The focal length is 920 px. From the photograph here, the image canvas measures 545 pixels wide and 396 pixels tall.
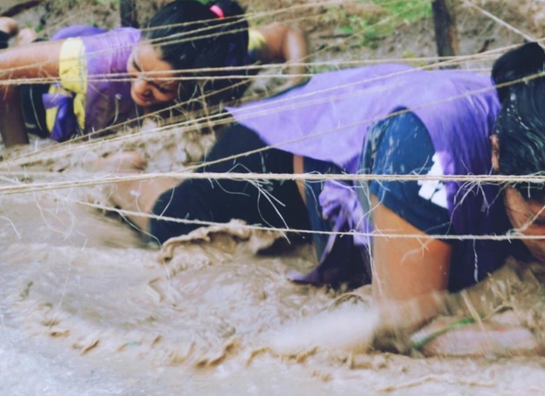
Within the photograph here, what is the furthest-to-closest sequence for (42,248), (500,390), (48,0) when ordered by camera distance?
(48,0) > (42,248) > (500,390)

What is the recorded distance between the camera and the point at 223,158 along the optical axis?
3.53m

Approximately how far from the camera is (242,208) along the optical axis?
12.4 feet

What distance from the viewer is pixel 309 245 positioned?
145 inches

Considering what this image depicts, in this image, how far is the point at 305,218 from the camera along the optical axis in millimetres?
3544

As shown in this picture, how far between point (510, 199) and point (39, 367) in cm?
165

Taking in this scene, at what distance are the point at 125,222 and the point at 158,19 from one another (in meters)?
0.86

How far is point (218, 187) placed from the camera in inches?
148

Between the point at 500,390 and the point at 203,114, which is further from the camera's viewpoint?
the point at 203,114

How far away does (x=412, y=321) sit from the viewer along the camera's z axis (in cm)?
305

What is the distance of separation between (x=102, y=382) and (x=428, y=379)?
3.50 feet

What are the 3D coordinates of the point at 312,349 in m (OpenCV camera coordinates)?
(0.14, 0.52, 3.13)

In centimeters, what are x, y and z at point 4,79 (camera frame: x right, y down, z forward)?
(-115, -51, 410)

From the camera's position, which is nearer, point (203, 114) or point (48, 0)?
point (203, 114)

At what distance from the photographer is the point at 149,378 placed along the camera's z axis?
121 inches

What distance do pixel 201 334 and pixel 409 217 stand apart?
906 millimetres

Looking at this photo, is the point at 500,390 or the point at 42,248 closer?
the point at 500,390

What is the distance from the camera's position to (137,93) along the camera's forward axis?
12.9 ft

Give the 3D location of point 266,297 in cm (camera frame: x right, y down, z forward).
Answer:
(-2, 38, 346)

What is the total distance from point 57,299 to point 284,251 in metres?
0.90

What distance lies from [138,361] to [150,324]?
9.1 inches

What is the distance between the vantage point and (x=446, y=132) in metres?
2.91

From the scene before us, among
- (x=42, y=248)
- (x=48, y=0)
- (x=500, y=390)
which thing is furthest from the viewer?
(x=48, y=0)
